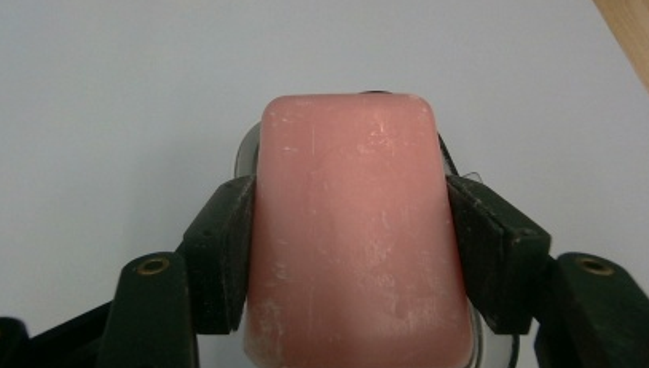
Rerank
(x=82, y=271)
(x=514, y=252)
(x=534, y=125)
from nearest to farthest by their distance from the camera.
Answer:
(x=514, y=252)
(x=82, y=271)
(x=534, y=125)

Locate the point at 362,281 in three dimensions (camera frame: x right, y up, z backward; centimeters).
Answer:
(0.8, -1.9, -6.9)

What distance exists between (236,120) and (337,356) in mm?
165

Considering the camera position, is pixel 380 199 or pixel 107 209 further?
pixel 107 209

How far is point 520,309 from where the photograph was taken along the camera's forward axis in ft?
0.22

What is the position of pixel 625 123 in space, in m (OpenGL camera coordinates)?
(0.186, 0.037, -0.214)

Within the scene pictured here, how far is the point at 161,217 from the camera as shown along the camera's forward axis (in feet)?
0.58

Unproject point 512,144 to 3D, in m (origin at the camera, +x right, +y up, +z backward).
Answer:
(0.111, 0.024, -0.205)

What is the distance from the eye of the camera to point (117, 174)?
7.35 inches

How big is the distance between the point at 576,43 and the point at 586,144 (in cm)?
8.4

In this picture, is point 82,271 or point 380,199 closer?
point 380,199

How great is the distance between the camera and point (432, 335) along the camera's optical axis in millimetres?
66

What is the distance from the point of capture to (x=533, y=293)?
0.07 metres

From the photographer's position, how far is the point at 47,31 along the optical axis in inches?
8.94

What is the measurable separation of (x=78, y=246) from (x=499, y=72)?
0.870 feet

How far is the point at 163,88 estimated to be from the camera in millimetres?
211

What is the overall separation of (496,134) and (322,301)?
0.18 m

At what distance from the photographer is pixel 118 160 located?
19.0 cm

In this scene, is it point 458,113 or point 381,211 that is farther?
point 458,113

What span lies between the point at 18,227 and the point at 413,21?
0.875 ft

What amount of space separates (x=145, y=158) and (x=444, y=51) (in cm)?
19.9

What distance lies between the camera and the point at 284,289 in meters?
0.07

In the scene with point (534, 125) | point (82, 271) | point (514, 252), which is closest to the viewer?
point (514, 252)
